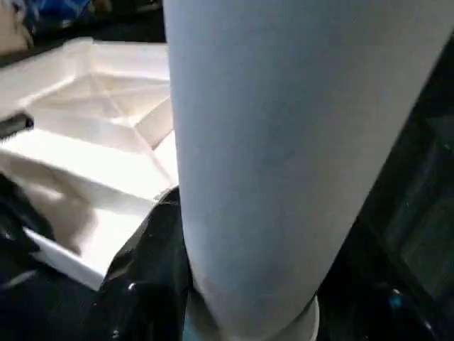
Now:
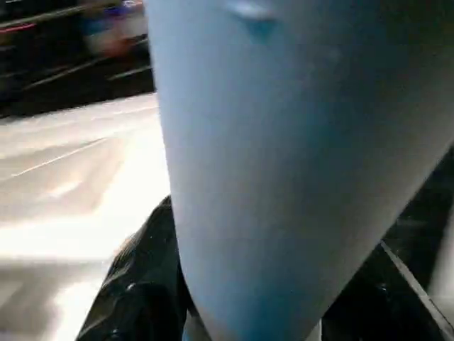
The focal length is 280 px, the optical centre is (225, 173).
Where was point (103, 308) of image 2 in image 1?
on the gripper
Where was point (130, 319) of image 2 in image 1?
on the gripper
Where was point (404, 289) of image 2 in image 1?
on the gripper
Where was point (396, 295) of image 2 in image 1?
on the gripper
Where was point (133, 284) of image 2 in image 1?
on the gripper
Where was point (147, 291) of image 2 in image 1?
on the gripper
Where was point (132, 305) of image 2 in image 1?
on the gripper
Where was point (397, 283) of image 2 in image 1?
on the gripper
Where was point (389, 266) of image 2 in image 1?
on the gripper
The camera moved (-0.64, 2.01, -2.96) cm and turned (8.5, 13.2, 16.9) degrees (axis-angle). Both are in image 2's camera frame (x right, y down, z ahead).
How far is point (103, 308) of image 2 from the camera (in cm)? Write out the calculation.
Same point in image 1: it moves with the camera, so can't triangulate
Depth ≈ 6.2 cm
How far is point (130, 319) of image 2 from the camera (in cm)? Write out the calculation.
Same point in image 1: it moves with the camera, so can't triangulate
Depth ≈ 6.0 cm
